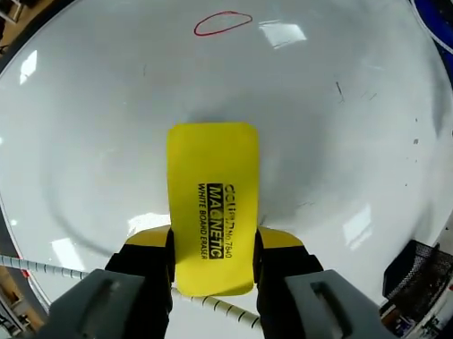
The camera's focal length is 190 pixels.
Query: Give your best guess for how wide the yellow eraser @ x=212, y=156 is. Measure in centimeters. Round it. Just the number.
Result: 4
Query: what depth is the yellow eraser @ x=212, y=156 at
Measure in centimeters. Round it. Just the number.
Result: 9
